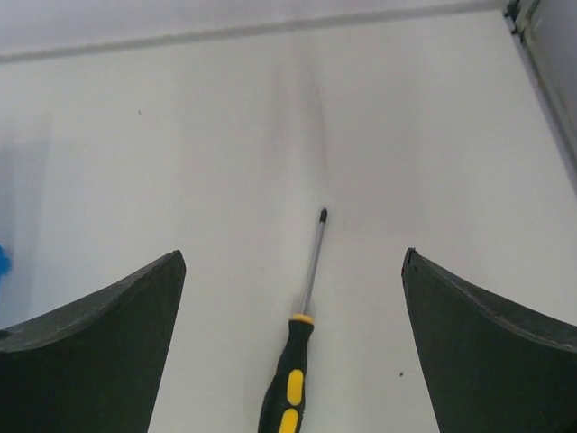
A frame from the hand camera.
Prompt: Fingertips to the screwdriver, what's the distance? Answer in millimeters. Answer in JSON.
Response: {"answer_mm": 165}

